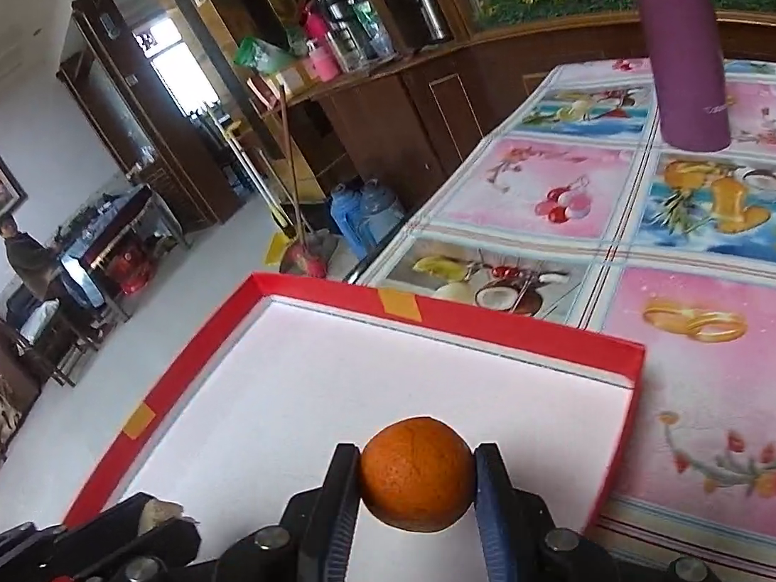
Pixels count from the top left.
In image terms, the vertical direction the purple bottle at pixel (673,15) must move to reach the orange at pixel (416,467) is down.
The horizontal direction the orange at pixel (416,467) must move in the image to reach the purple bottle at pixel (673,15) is right.
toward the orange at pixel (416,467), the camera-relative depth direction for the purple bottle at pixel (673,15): closer
